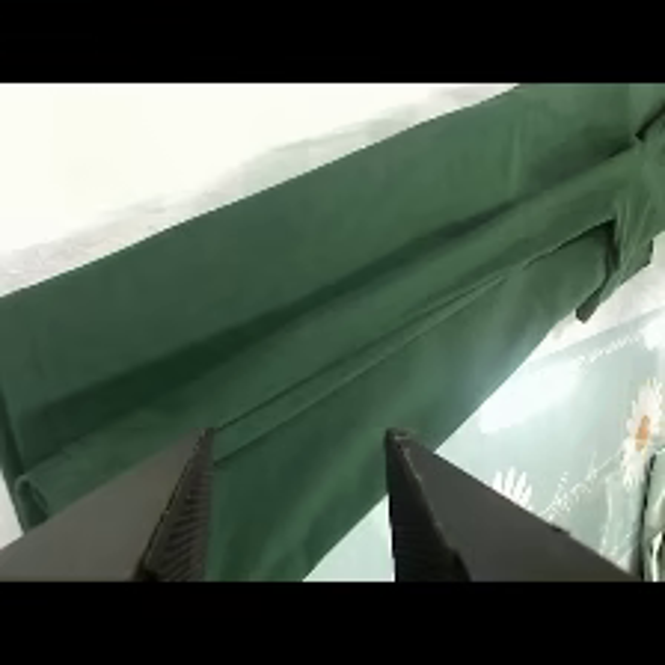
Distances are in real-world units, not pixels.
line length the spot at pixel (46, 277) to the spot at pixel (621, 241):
425 millimetres.
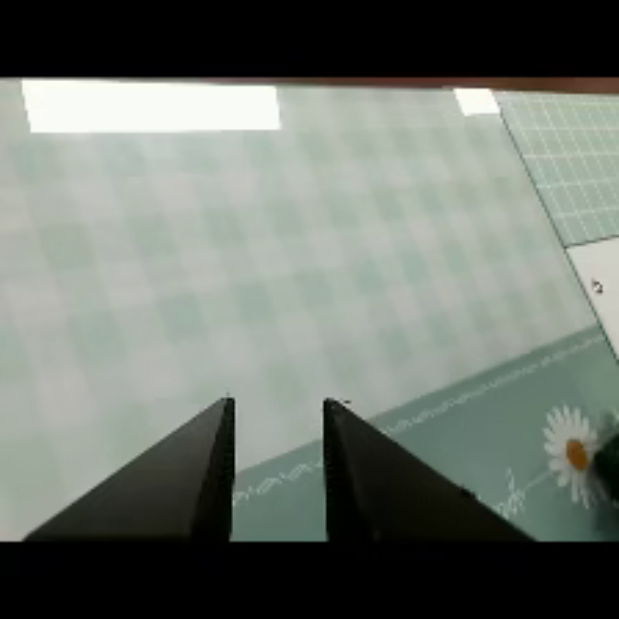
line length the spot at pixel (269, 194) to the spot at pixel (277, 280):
96 millimetres.
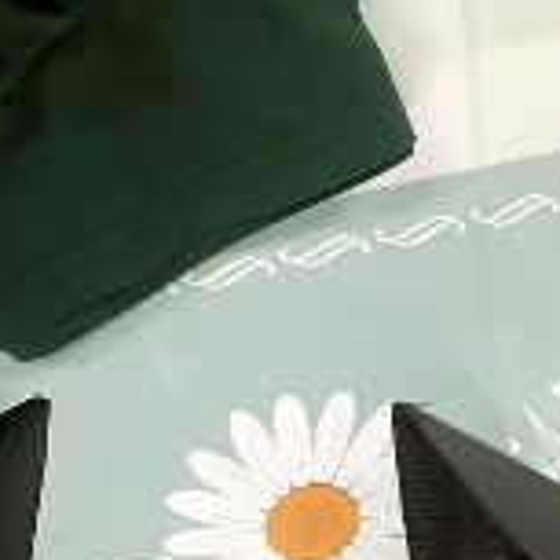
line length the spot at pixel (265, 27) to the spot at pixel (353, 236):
78 millimetres.
